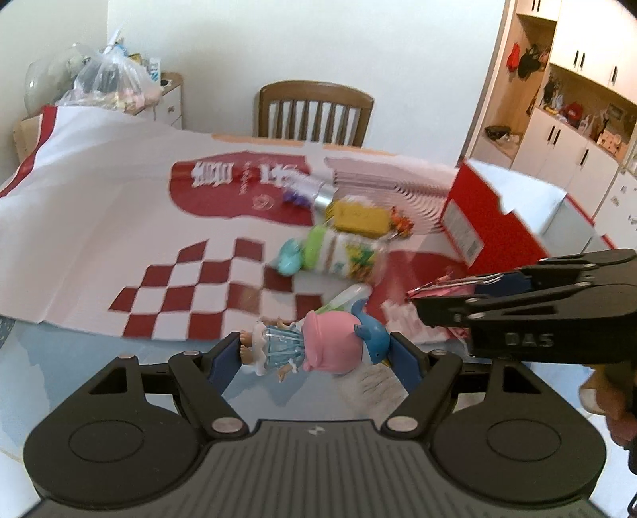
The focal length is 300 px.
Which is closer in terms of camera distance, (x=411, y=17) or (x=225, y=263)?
(x=225, y=263)

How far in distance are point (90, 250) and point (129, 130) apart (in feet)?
1.204

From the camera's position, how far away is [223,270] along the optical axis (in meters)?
0.286

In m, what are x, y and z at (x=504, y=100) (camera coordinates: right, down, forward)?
(1.925, -1.682, 2.240)

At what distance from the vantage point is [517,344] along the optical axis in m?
0.097

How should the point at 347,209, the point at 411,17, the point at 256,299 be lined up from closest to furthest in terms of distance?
the point at 256,299 < the point at 347,209 < the point at 411,17

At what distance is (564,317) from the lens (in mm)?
80

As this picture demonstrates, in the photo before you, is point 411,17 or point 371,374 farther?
point 411,17

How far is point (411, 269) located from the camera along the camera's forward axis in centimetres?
34.0

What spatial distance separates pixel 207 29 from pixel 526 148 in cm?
249.0

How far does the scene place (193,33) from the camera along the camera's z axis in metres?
0.797

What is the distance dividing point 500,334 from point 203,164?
1.440 feet

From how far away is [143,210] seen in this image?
0.349 m

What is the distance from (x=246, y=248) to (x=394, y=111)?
110.4 cm

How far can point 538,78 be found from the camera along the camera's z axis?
181.4 cm

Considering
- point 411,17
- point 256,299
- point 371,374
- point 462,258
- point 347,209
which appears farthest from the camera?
point 411,17

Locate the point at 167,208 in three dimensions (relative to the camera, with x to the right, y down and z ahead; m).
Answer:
(-0.197, -0.075, 0.358)

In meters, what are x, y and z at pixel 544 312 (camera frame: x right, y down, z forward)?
(0.095, 0.020, 0.096)

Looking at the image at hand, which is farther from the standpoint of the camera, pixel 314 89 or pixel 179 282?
pixel 314 89

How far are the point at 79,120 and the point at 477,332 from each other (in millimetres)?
757

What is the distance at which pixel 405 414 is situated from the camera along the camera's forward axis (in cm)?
6.3

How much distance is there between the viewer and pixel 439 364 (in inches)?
3.45

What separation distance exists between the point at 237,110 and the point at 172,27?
46.8cm
